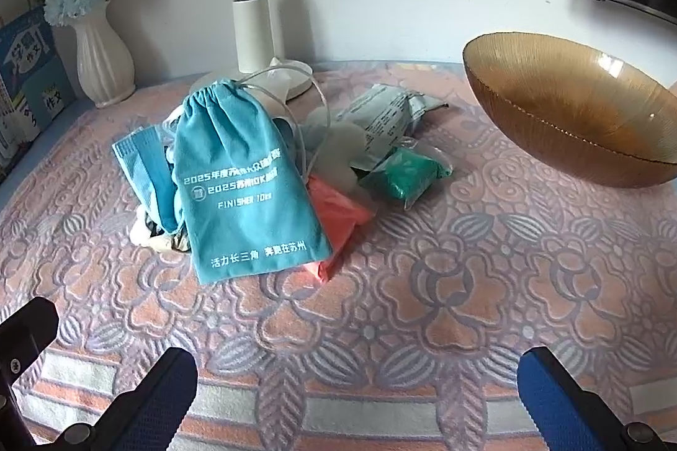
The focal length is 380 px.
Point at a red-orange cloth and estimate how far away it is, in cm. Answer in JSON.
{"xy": [341, 223], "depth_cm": 25.9}
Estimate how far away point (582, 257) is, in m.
0.249
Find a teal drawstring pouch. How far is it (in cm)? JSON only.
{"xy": [245, 186], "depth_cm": 22.8}
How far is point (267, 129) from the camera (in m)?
0.207
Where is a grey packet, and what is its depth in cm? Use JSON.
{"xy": [386, 111], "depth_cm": 33.3}
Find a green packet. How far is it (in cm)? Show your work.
Location: (405, 174)
Edges: (389, 155), (424, 191)
Apparent size = √((424 - 389)² + (191 - 155)²) = 50 px
True size ≈ 3.9 cm
Depth = focal length · true size / apparent size = 380 · 3.9 / 50 = 29.6 cm
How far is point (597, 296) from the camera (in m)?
0.225
